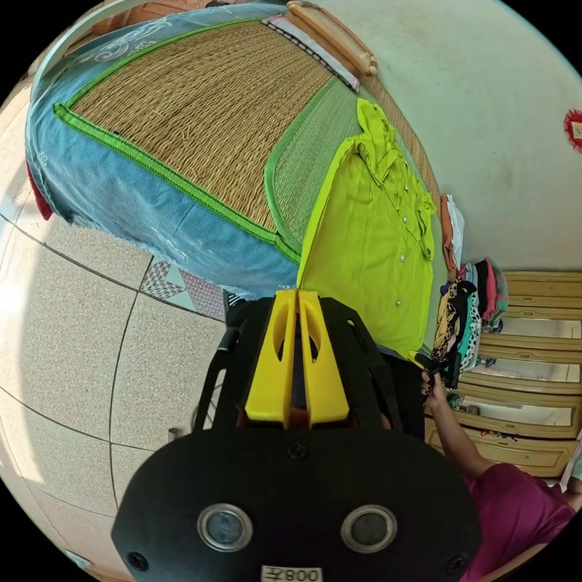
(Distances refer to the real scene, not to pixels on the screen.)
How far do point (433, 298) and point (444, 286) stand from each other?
29.0cm

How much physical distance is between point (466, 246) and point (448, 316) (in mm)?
1048

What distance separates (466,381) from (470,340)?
3.405 ft

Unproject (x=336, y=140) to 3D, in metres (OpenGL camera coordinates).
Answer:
(0.101, 0.349, -0.382)

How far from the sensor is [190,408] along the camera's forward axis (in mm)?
748

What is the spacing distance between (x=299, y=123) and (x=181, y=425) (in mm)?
1154

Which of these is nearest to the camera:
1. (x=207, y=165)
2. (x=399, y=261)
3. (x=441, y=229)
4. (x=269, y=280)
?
(x=207, y=165)

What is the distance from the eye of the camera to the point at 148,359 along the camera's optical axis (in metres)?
0.66

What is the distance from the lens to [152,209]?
215 millimetres

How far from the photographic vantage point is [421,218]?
2.150 feet

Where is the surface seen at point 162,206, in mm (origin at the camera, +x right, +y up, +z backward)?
(-161, 107, -210)

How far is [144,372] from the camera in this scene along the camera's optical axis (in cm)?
64.4

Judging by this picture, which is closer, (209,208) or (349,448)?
(349,448)

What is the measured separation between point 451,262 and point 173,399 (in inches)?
66.77

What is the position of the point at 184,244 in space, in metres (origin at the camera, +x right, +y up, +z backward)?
(-0.169, 0.074, -0.287)

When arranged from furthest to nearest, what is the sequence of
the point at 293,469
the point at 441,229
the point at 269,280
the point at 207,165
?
the point at 441,229 > the point at 269,280 > the point at 207,165 > the point at 293,469

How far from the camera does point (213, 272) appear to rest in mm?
364

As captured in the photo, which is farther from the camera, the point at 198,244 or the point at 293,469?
the point at 198,244

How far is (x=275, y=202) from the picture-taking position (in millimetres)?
271

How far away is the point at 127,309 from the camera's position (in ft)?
2.02

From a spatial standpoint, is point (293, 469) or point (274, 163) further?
point (274, 163)

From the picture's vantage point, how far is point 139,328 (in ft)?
2.11

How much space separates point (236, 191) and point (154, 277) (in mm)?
644
